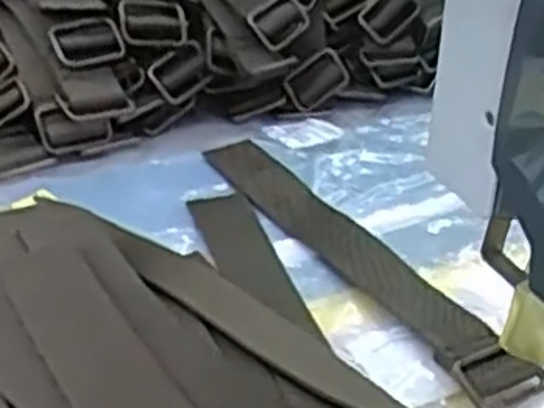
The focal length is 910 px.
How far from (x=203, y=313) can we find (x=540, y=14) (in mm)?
197

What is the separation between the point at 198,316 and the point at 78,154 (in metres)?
0.214

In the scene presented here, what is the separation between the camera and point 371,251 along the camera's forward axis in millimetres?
479

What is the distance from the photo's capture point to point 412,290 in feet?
1.483

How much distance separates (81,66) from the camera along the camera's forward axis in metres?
0.591

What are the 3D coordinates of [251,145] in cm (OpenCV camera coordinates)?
(-1.2, -3.7, 58.7)

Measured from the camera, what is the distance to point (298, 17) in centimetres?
62.2

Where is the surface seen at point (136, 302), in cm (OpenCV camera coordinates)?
(-5.8, 4.3, 39.9)

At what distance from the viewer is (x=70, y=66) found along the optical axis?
588 mm

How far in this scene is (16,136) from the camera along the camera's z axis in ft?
1.895

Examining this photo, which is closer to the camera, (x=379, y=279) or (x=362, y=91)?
(x=379, y=279)

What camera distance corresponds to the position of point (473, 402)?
38.5 cm

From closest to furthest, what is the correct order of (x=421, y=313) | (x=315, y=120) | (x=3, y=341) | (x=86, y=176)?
(x=3, y=341)
(x=421, y=313)
(x=86, y=176)
(x=315, y=120)

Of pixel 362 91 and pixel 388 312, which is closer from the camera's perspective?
pixel 388 312

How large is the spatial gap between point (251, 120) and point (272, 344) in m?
0.260

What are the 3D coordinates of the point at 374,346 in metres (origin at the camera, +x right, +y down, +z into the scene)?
(0.047, 0.066, 0.415)

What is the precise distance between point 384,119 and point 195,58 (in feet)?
0.427

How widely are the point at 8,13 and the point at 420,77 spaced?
27.8 centimetres

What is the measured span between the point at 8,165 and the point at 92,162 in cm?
4.8

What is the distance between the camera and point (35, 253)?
419mm

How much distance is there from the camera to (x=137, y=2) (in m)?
0.605

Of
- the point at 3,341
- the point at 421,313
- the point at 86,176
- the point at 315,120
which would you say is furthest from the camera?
the point at 315,120

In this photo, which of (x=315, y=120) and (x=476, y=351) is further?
(x=315, y=120)
